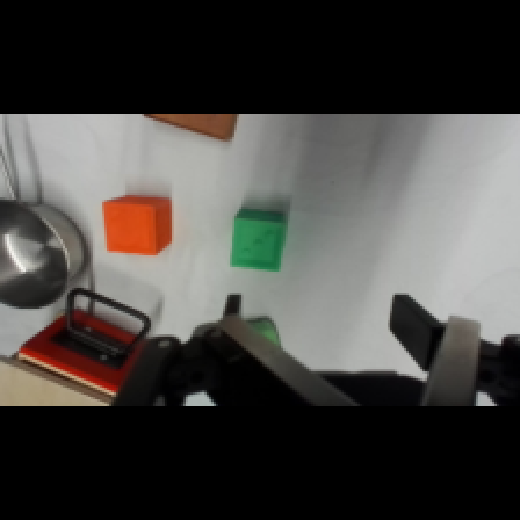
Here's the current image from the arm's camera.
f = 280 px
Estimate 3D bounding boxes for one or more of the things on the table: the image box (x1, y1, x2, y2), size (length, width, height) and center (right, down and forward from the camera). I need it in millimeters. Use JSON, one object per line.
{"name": "green object", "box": [232, 209, 288, 272], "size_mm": [59, 55, 53], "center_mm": [0, -26, 320]}
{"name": "orange cube", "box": [104, 195, 172, 255], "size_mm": [60, 60, 49], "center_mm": [-134, -42, 323]}

